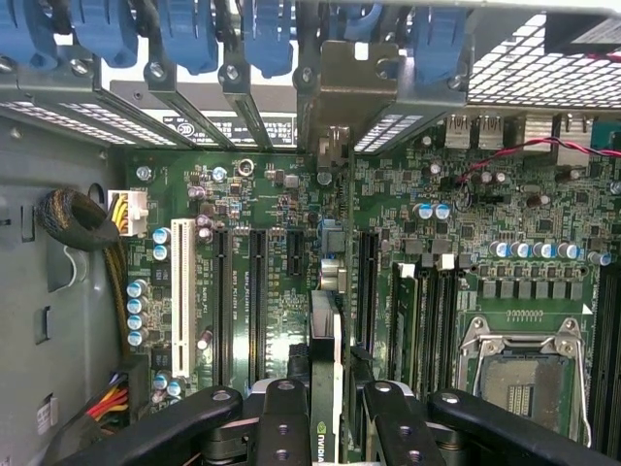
> I'm checking: pixel 199,142 further than 17 inches from the camera? Yes or no?
no
> What depth would a depth sensor at the camera report for pixel 398,127? Tell me briefly.
I'd estimate 5.5 inches.
> How far apart, point to point, are pixel 226,308 and pixel 455,311? Tell me briefly.
approx 5.2 inches
